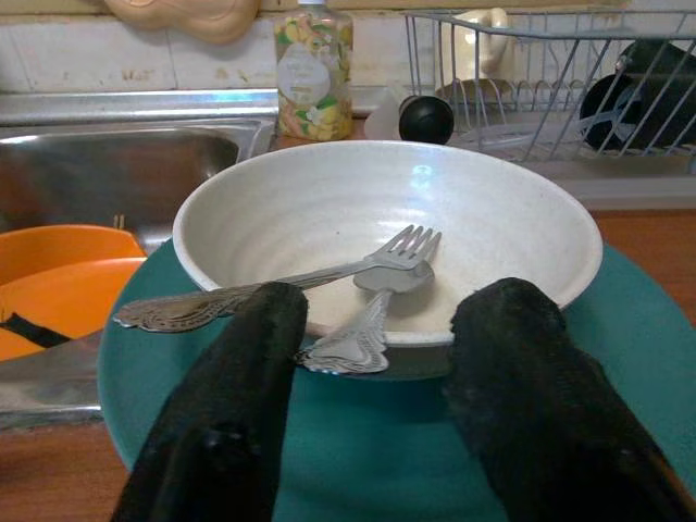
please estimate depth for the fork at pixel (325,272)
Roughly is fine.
21 cm

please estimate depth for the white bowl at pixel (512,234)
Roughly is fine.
21 cm

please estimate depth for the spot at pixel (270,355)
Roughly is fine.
7 cm

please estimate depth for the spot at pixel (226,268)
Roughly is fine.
19 cm

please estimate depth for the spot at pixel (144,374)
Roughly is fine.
17 cm

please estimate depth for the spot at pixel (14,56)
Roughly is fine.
56 cm

